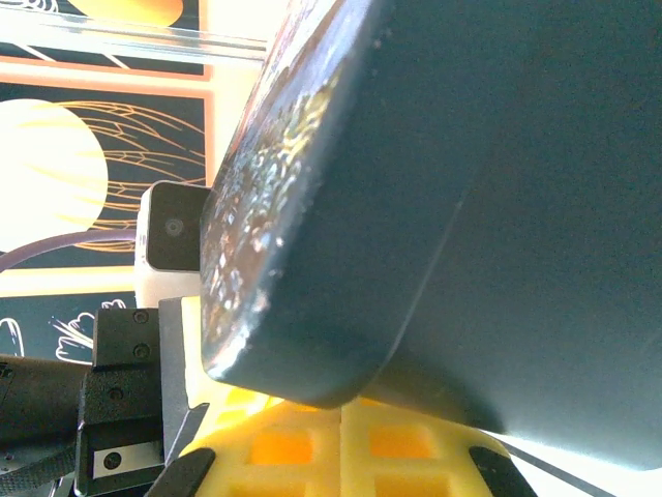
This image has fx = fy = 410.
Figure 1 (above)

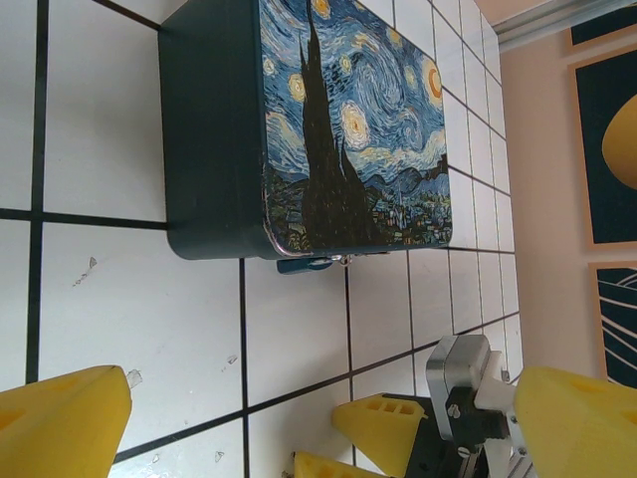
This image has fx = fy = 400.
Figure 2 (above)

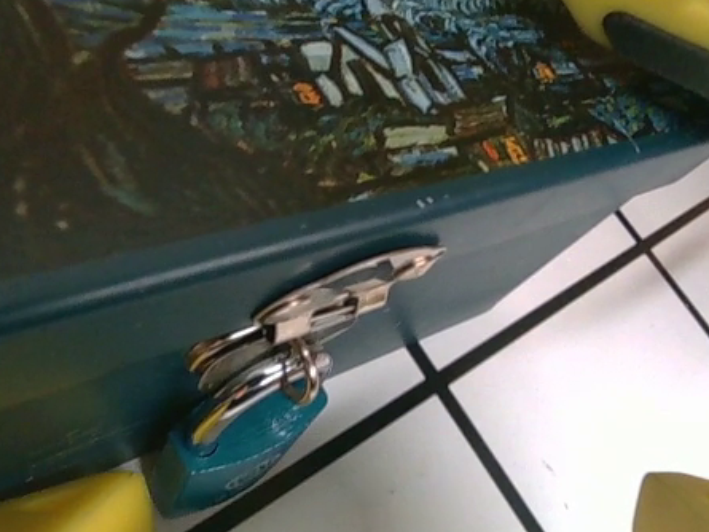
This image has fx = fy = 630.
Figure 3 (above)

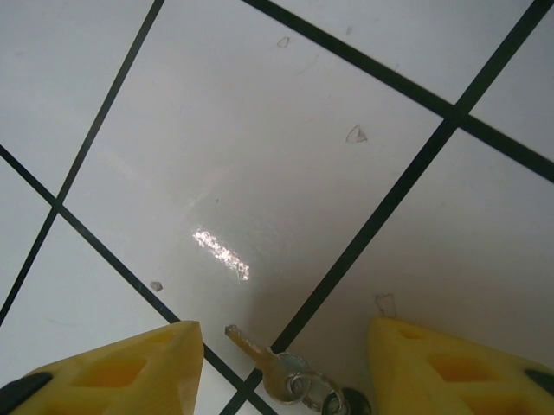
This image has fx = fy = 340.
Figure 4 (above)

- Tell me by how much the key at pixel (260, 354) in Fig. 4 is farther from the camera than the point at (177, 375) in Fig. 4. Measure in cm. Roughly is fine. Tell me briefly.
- Close to 3 cm.
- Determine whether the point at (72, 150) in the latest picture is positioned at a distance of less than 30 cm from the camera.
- Yes.
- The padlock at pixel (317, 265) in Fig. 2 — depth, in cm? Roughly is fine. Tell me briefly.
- Somewhere near 23 cm.
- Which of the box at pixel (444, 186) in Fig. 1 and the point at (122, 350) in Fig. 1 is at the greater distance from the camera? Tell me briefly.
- Farther: the point at (122, 350) in Fig. 1
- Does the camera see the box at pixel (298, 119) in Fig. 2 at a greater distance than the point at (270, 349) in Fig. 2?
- No.
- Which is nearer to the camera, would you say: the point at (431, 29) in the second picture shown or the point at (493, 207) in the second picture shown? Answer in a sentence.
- The closer one is the point at (431, 29) in the second picture shown.
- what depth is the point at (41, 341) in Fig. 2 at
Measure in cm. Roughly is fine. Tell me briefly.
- Maybe 15 cm.
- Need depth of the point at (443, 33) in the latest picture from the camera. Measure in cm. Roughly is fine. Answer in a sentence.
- Its depth is about 9 cm.
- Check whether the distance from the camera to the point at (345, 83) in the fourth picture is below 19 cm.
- Yes.
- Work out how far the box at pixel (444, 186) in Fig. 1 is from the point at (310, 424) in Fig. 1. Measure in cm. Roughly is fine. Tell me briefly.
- Close to 5 cm.
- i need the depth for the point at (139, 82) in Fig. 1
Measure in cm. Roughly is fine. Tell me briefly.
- About 72 cm.
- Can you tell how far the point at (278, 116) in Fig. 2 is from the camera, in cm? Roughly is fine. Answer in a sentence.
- Its depth is about 15 cm.
